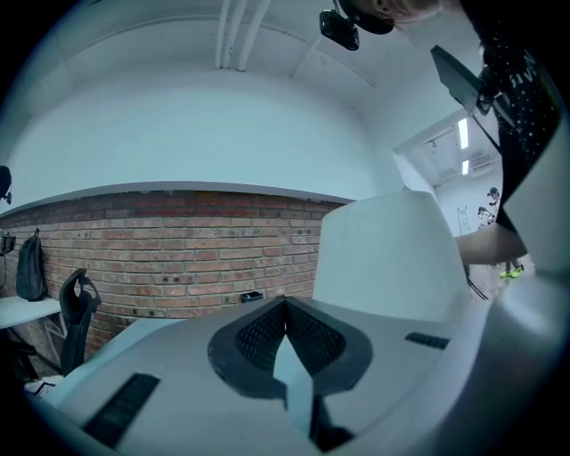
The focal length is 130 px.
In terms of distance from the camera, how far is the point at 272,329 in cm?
8.7

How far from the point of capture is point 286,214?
0.88 metres

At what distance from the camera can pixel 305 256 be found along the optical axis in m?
0.88

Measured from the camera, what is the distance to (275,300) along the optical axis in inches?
4.00

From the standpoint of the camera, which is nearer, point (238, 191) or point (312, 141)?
point (238, 191)

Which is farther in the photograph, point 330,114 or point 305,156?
point 330,114

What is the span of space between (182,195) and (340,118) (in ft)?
5.84

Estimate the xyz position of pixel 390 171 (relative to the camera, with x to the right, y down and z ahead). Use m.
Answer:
(1.205, -0.659, 1.213)

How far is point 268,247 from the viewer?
0.79 m

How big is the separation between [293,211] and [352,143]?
1.07 m

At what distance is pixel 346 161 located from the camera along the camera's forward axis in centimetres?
106.4

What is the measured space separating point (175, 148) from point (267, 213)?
655 mm

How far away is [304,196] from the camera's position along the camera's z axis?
2.888ft

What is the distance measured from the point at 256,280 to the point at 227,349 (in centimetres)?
73.1

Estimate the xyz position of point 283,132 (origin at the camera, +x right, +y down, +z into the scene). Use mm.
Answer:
(-2, -701, 841)

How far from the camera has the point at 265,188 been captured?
2.394ft

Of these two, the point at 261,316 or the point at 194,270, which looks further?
the point at 194,270
